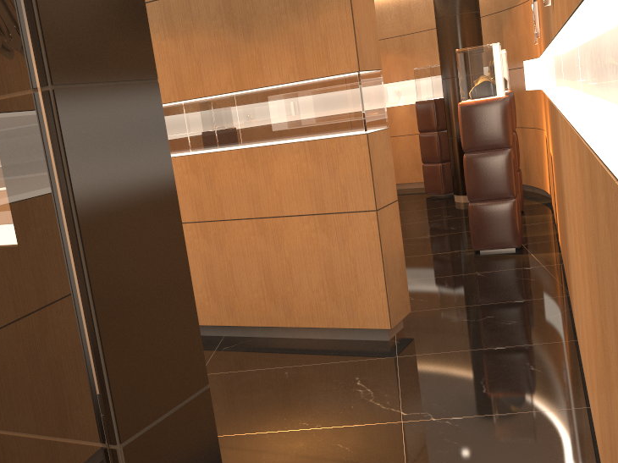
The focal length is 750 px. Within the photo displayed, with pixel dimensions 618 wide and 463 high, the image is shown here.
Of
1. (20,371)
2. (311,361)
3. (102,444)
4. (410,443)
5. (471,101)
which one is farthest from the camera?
(471,101)

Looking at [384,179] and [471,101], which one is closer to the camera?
[384,179]

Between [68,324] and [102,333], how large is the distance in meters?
0.10

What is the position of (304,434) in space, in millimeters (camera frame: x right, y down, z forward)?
(-25, 1067, 3940)

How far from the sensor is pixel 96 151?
1.80m

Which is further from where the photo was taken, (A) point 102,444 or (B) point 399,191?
(B) point 399,191

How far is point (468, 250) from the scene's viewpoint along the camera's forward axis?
306 inches

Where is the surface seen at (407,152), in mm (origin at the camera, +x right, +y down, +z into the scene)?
(1704, -1364, 13125)

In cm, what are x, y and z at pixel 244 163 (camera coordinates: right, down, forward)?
(-47, -49, 542)

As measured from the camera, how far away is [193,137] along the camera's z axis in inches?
220

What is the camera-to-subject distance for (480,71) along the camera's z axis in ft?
23.7

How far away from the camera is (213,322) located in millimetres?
5848

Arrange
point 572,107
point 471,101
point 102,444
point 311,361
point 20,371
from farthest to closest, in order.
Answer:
point 471,101 > point 311,361 > point 572,107 > point 102,444 > point 20,371

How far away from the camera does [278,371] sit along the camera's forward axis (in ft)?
16.2

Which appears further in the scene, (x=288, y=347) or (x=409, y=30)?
(x=409, y=30)

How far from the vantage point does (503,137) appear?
7247 mm

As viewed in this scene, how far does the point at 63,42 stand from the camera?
1.72 meters

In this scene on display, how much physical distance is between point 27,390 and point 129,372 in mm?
345

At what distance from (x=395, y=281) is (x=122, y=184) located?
3.60 meters

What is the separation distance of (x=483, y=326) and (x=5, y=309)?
14.0ft

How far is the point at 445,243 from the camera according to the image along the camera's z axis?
8.26m

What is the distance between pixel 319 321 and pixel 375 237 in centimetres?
79

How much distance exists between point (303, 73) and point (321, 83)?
0.15 meters
